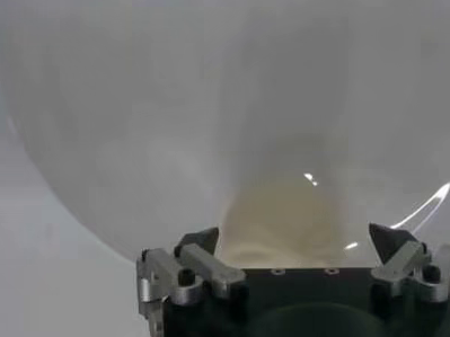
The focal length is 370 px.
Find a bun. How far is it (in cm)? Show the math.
Location: (288, 216)
Endpoints: (221, 221), (341, 221)
Size in pixels = 341 − 221 = 120 px
True size ≈ 8.6 cm
Depth = focal length × true size / size in pixels = 370 × 8.6 / 120 = 26.5 cm
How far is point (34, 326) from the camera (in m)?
0.264
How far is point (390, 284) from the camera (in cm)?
14.8
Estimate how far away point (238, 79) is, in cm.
24.2
